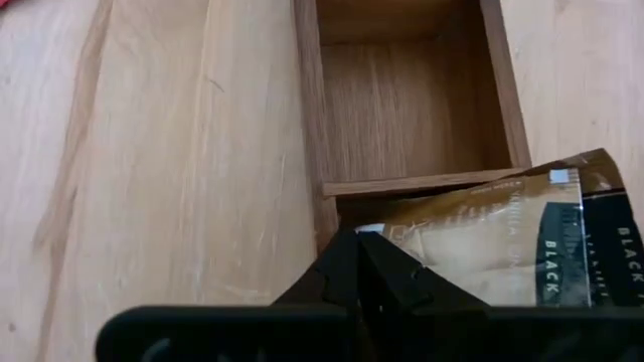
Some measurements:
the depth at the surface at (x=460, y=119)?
14.6 centimetres
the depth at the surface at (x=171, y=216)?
14.0 centimetres
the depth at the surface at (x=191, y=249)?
14.0 centimetres
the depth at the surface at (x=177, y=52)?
14.5 centimetres
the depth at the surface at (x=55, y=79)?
13.9 centimetres
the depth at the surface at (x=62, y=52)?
14.0 centimetres
